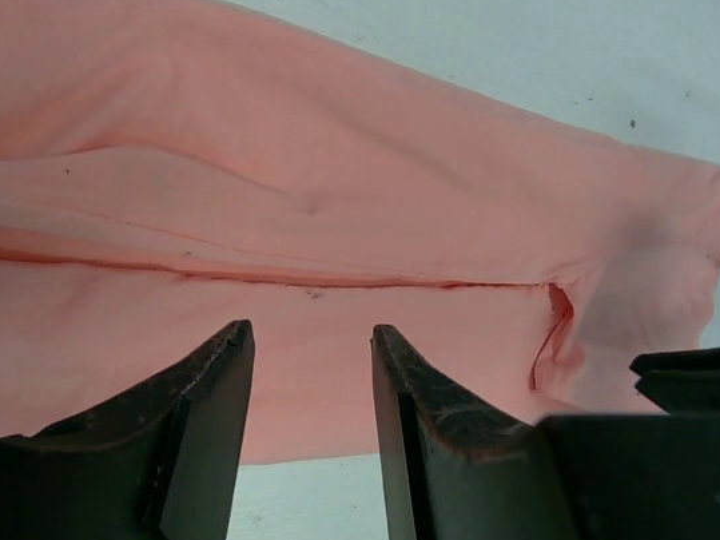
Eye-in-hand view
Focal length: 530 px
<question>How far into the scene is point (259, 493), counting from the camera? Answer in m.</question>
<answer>0.283 metres</answer>
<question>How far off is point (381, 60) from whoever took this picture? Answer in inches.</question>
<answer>10.7 inches</answer>
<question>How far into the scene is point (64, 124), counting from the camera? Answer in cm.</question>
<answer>19.8 centimetres</answer>
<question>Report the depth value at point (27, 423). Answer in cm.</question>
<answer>20.3 centimetres</answer>
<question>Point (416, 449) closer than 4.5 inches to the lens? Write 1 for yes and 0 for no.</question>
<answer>1</answer>
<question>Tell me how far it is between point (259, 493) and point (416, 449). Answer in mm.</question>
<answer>240 millimetres</answer>
